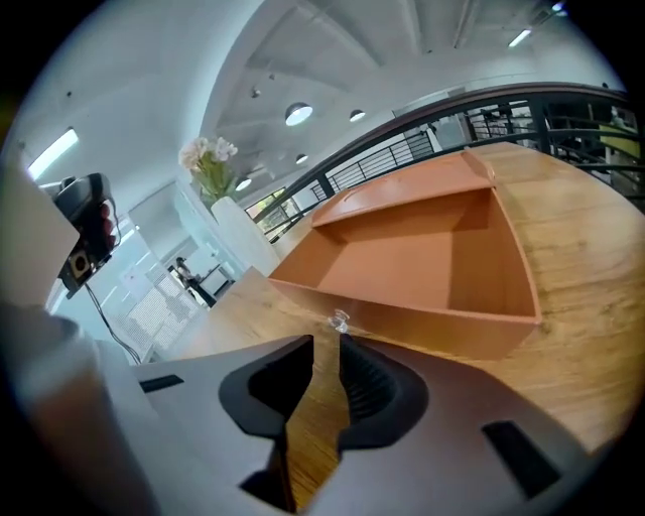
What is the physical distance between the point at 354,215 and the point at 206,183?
1.068 feet

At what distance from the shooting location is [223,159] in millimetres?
266

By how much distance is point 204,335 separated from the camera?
35.7 cm

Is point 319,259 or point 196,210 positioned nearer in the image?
point 319,259

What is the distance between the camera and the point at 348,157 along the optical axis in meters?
0.828

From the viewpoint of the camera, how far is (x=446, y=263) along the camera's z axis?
0.448ft

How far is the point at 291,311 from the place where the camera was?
8.98 inches

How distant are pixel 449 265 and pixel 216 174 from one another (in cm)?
43.7

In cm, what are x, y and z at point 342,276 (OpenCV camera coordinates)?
(2.5, 2.8, 23.2)

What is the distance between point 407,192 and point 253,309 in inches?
13.64

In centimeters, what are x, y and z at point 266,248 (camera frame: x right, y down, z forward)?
(-14.4, -2.5, 35.7)

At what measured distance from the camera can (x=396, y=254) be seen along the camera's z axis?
0.192 m

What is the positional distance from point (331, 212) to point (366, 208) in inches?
3.31

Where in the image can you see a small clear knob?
(339, 320)

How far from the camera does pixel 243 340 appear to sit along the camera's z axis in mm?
236

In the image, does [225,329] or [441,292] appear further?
[225,329]

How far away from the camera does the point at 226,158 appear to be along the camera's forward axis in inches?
10.64

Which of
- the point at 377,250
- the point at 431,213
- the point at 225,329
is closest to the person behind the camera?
the point at 431,213

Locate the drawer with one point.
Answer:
(423, 263)
